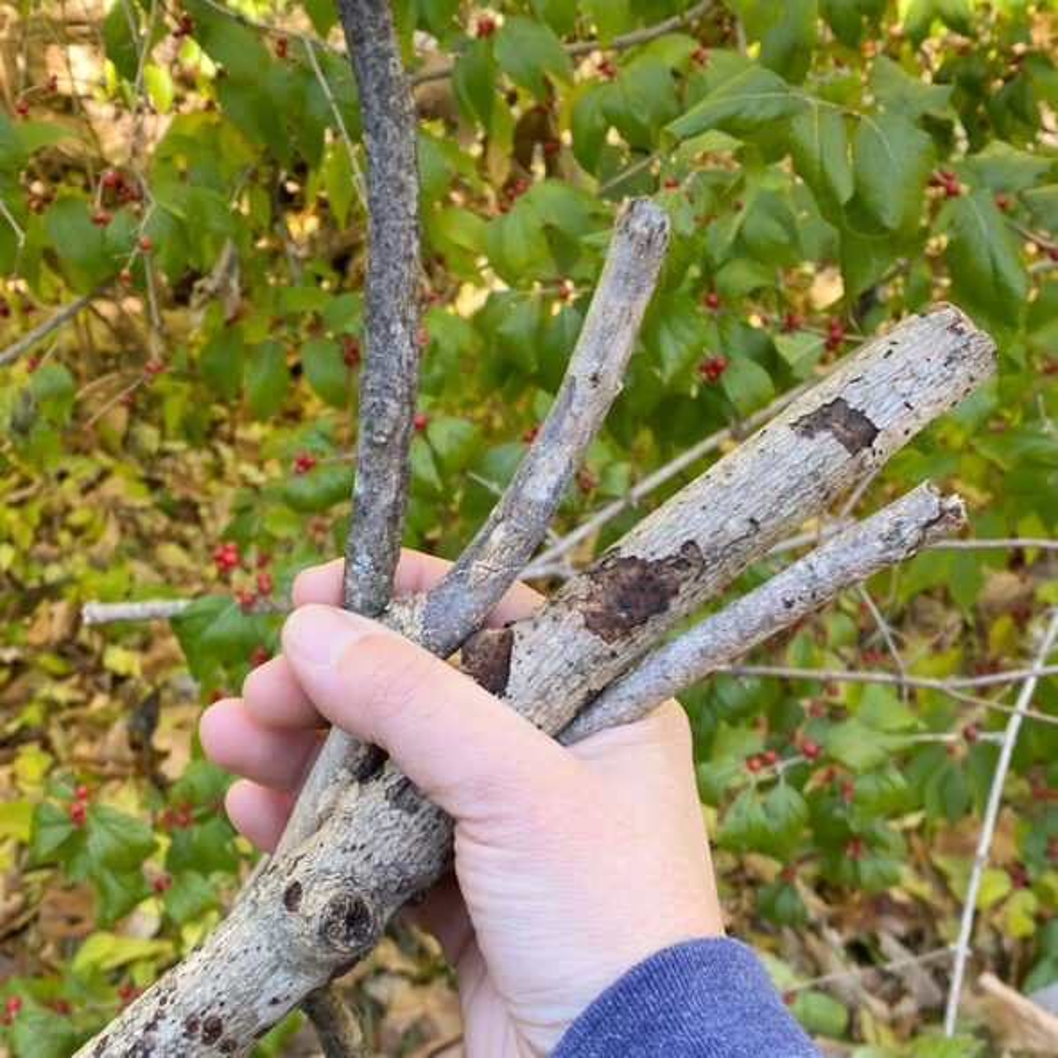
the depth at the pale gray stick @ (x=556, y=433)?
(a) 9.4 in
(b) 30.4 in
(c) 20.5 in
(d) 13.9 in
(d) 13.9 in
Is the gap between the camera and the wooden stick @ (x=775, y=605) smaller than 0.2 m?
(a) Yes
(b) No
(b) No
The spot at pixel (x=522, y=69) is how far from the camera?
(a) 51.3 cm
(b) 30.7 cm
(a) 51.3 cm
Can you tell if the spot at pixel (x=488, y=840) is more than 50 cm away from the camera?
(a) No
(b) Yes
(a) No
